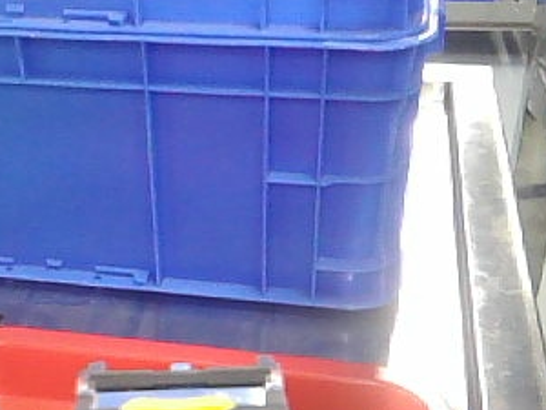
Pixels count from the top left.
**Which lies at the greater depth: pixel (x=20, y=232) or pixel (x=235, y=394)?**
Pixel (x=20, y=232)

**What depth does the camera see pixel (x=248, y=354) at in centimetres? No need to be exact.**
44 cm

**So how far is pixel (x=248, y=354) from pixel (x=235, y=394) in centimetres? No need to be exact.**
33 cm

